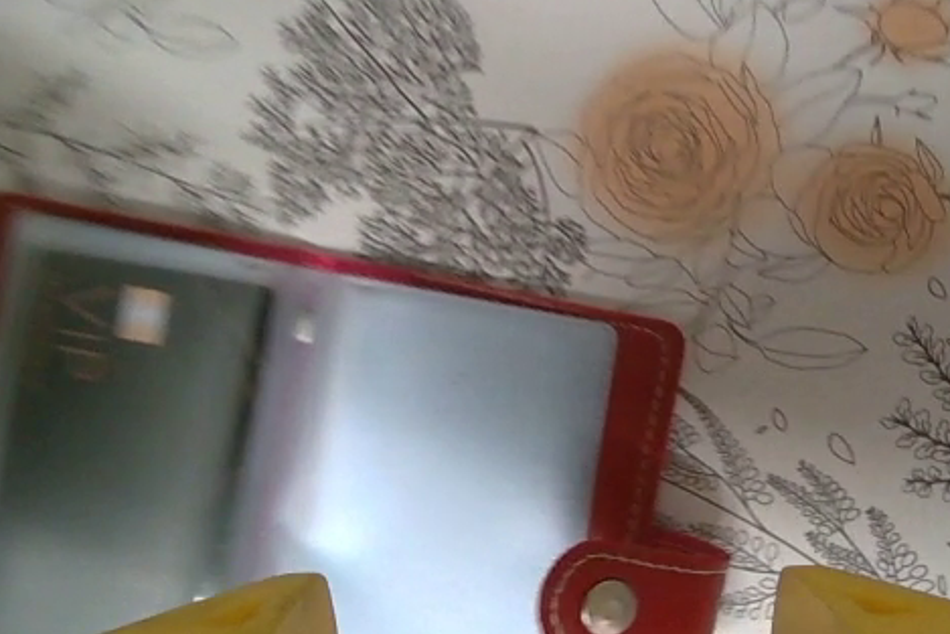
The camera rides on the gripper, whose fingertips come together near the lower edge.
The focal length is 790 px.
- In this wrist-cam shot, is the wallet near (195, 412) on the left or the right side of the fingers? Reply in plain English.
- In this image, the wallet near (195, 412) sits on the gripper's left.
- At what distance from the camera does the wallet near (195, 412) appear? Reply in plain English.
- The distance between the lens and the wallet near (195, 412) is 6.8 inches.
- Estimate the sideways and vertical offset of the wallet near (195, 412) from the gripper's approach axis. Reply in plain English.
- To center the wallet near (195, 412) on the tool axis, the gripper moves 3.0 inches left and 0.9 inches down.
